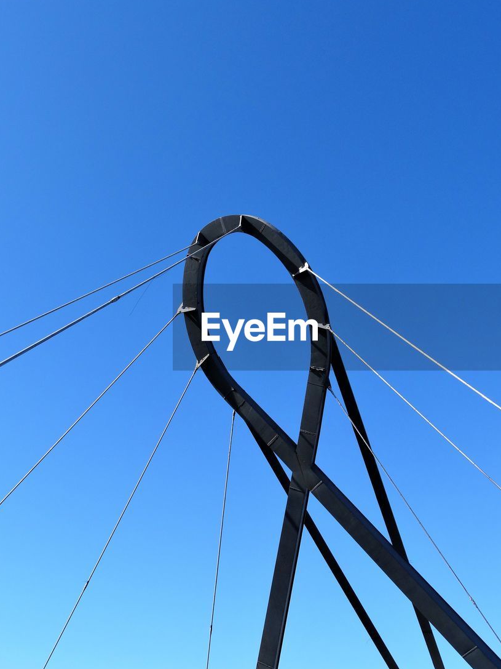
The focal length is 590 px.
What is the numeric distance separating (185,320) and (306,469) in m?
4.90

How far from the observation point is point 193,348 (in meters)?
15.3

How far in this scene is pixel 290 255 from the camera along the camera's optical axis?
48.6 feet

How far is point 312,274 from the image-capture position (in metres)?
14.6

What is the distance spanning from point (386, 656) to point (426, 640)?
117 cm

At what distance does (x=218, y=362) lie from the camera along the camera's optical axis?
49.4ft

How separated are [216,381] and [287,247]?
386 centimetres

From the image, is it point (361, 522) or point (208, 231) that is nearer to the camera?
point (361, 522)

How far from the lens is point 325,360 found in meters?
14.3

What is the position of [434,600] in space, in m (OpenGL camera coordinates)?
(3.74, -5.38, -11.88)

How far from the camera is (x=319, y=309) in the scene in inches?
571

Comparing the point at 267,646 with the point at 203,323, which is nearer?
the point at 267,646

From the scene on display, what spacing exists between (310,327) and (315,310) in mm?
446

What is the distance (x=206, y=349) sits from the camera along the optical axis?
49.3ft

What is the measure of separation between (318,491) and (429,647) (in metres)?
5.91

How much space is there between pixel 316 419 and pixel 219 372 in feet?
9.18

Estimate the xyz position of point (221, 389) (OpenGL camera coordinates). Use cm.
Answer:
(-74, -140, -1500)

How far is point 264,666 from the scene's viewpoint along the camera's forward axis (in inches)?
479

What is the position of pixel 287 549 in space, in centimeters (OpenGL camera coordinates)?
(83, -482, -1317)

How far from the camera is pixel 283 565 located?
515 inches
